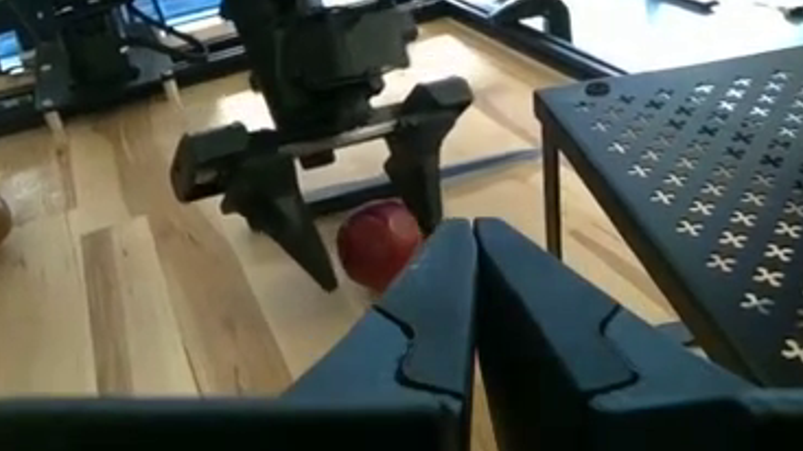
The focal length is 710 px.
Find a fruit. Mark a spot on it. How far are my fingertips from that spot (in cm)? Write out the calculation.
Where the fingertips would meet: pixel (483, 241), depth ~ 10.9 cm
Fruit: pixel (381, 241), depth ~ 37.7 cm
Forward = object depth - fingertip depth = 37.7 - 10.9 = 26.8 cm
Right of the fingertips ~ -2.8 cm
Down from the fingertips ~ 4.6 cm
Total distance = sqrt(forward**2 + right**2 + down**2) = sqrt(26.8**2 + (-2.8)**2 + 4.6**2) = 27.3 cm
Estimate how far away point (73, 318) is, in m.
0.403
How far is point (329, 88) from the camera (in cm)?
39.6
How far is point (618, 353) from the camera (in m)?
0.064
